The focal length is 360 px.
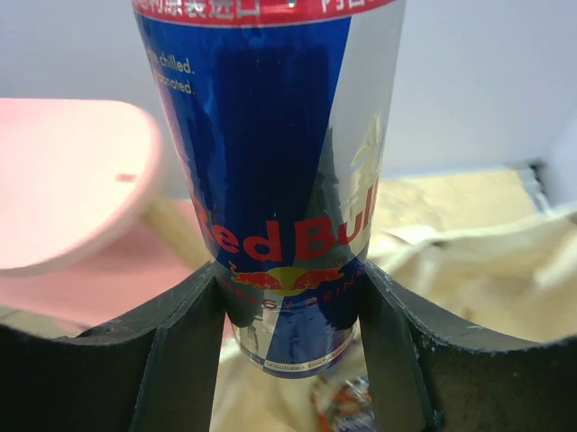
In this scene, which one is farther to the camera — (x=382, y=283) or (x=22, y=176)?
(x=22, y=176)

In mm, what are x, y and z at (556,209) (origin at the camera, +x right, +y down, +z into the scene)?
(461, -22, 619)

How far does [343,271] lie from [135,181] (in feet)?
0.731

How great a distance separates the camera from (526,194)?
617 mm

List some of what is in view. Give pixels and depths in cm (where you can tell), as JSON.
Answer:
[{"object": "beige canvas bag", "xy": [487, 261], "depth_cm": 27.3}, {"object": "packet", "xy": [343, 406]}]

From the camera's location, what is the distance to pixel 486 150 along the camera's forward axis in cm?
62.9

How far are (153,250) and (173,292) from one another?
36.9 cm

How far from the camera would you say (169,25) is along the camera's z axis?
60mm

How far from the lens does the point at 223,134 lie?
71 millimetres

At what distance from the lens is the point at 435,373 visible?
0.208 ft

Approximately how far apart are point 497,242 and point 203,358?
0.218 m

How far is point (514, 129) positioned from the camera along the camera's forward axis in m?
0.586

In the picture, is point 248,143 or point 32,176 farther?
point 32,176

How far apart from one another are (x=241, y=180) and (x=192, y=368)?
5.1 cm

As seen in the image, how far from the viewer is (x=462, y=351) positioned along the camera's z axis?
53mm

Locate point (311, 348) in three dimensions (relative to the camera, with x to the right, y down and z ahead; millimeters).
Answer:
(6, 47, 129)

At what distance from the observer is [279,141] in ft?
0.233

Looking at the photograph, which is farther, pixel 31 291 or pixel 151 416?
pixel 31 291
